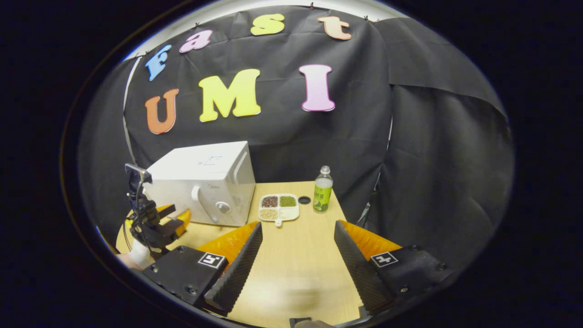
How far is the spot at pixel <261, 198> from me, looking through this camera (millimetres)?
That's 625 millimetres.
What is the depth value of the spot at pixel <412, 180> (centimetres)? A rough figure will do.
Approximately 56 centimetres.
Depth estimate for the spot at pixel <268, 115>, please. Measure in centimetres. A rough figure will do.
Approximately 70 centimetres.
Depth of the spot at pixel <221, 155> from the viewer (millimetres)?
477 millimetres from the camera.
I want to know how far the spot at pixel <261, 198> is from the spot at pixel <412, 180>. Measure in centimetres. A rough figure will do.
Approximately 76 centimetres.
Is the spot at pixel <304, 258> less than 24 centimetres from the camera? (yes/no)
no
